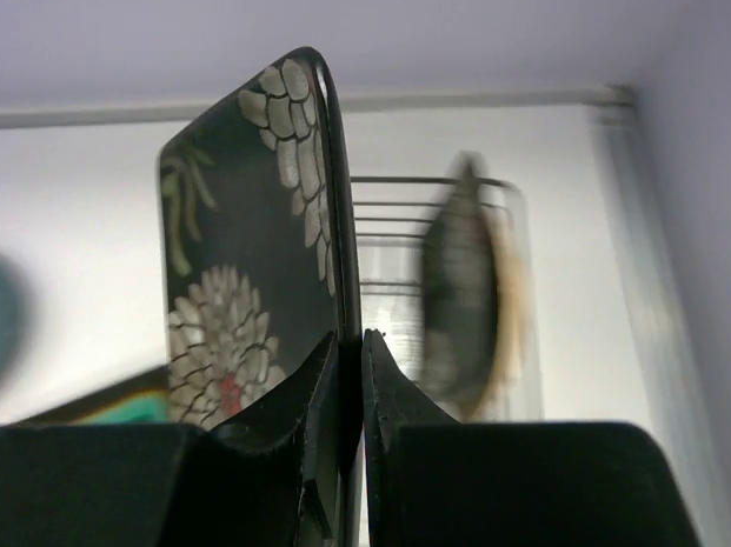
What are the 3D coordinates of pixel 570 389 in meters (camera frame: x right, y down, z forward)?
(0.220, 0.125, 0.492)

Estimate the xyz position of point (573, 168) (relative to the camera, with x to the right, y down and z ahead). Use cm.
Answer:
(26.7, -13.4, 59.2)

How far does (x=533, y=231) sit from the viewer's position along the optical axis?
22.17 inches

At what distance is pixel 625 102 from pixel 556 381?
406mm

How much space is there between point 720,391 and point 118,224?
0.735 meters

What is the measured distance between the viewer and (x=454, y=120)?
24.98 inches

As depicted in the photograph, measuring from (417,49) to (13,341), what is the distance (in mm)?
597

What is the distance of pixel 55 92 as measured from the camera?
68.7cm

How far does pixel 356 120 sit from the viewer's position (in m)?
0.645

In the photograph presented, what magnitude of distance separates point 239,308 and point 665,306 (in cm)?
50.9

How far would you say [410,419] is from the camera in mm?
78

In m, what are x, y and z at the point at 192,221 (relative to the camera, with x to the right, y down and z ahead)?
(-0.084, -0.025, 0.226)

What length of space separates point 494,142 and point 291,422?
0.602m

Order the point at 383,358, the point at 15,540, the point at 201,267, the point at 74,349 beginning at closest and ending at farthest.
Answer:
the point at 15,540
the point at 383,358
the point at 201,267
the point at 74,349

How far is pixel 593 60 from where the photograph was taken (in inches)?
23.14

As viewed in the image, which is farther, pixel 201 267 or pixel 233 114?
pixel 201 267

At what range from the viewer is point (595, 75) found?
61.3 cm

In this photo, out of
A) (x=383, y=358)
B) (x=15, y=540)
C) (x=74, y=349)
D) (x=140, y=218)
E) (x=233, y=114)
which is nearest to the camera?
(x=15, y=540)

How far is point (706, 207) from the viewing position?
1.687 feet

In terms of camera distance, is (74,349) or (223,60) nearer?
(74,349)

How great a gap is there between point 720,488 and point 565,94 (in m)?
0.505

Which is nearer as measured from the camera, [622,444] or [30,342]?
[622,444]

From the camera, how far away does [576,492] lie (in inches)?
1.18
